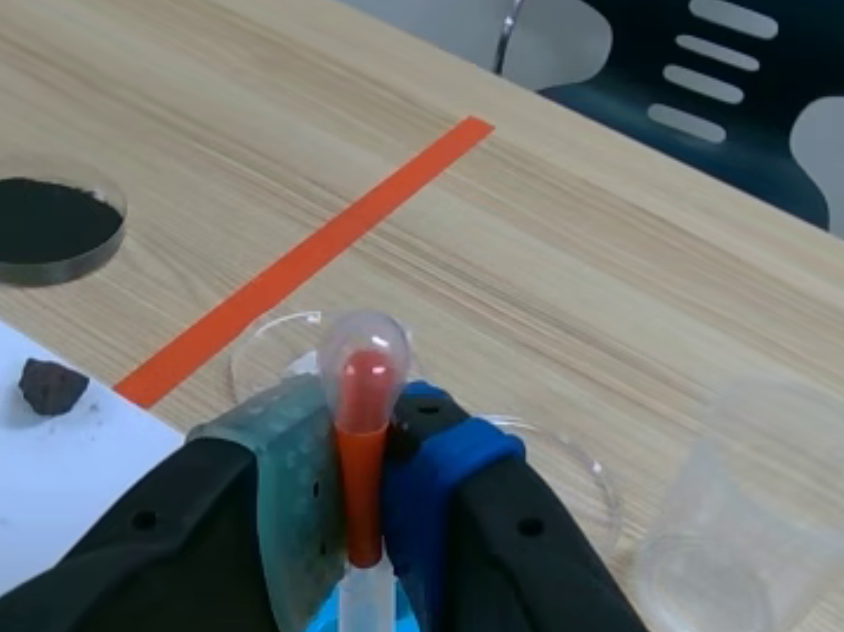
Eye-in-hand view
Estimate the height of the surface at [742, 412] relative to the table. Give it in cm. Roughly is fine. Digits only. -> 9
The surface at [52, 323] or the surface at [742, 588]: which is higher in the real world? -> surface at [742, 588]
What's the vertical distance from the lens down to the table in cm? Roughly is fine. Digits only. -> 32
